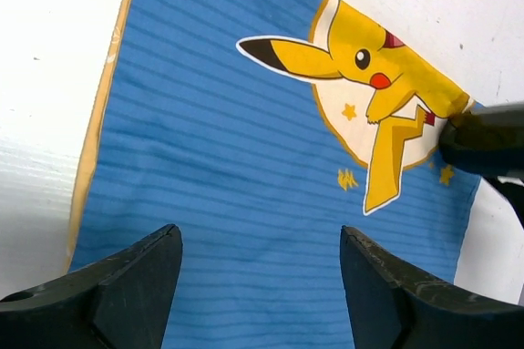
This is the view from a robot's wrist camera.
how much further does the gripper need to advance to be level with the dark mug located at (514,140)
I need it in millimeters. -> About 188 mm.
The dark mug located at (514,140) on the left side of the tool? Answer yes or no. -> No.
